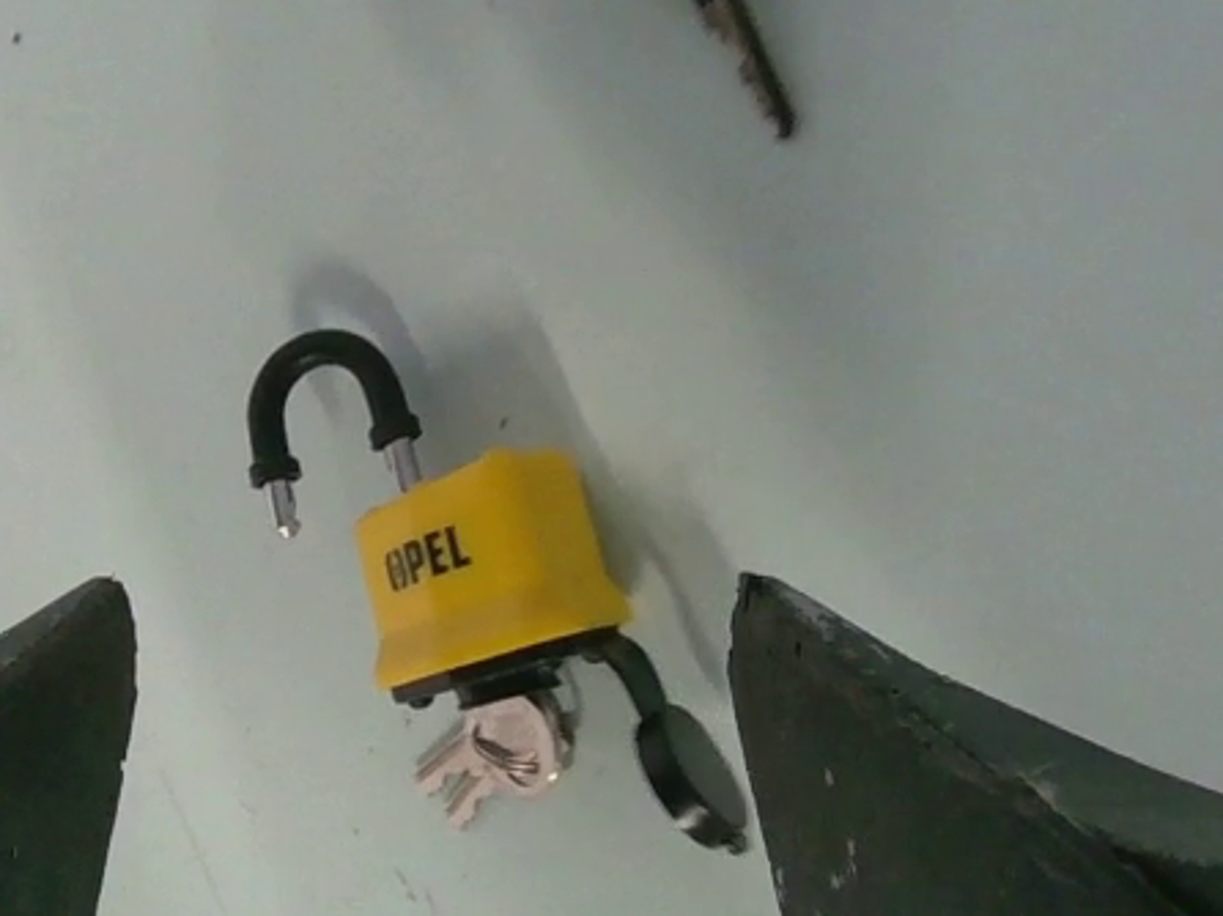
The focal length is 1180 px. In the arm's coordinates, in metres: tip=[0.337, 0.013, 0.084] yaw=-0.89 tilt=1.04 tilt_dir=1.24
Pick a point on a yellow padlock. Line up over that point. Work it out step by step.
Yellow padlock: pixel (489, 558)
Going straight down, the gripper lands at: (716, 548)
Error right in the image ≈ -0.027 m
Error up in the image ≈ -0.001 m
Image right, in the arm's axes = (cos(yaw), sin(yaw)) = (cos(-0.89), sin(-0.89)) = (0.629, -0.777)
Image up, in the arm's axes = (-sin(yaw), cos(yaw)) = (0.777, 0.629)
Move = error right × image right + error up × image up = -0.027 × (0.629, -0.777) + (-0.001) × (0.777, 0.629) = (-0.018, 0.020) m
Goal = tip + move = (0.337, 0.013) + (-0.018, 0.020) = (0.319, 0.033) m
Distance to move = √((-0.018)² + 0.020²) = 0.027 m
Lined up before the move (within 0.02 m)? 0.027 ≥ 0.02, so no
